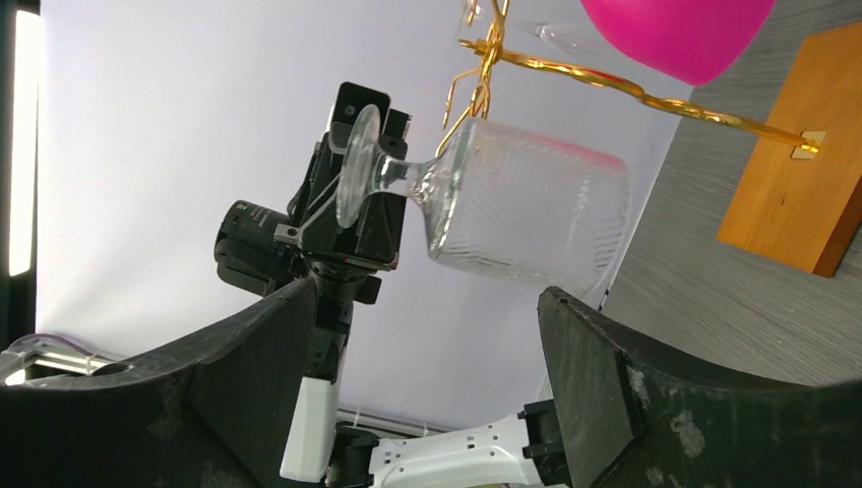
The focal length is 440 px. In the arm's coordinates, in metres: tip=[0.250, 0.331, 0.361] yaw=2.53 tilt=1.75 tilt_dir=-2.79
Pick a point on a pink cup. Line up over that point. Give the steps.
Pink cup: at (686, 38)
Spot straight below the gripper: right of the picture
Gap right in the picture ≈ 0.153 m, after correcting for the viewing angle (in raw pixels, the point is left of the landing spot)
Gap up in the picture ≈ 0.148 m
Picture right, in the arm's axes = (cos(yaw), sin(yaw)) = (cos(2.53), sin(2.53)) = (-0.819, 0.574)
Picture up, in the arm's axes = (-sin(yaw), cos(yaw)) = (-0.574, -0.819)
Move = gap right * picture right + gap up * picture up = 0.153 * (-0.819, 0.574) + 0.148 * (-0.574, -0.819) = (-0.210, -0.033) m
New position = tip + move = (0.250, 0.331) + (-0.210, -0.033) = (0.040, 0.298) m
Distance to move = sqrt((-0.210)^2 + (-0.033)^2) = 0.213 m
Lined up before moving (within 0.02 m)? 0.213 >= 0.02, so no
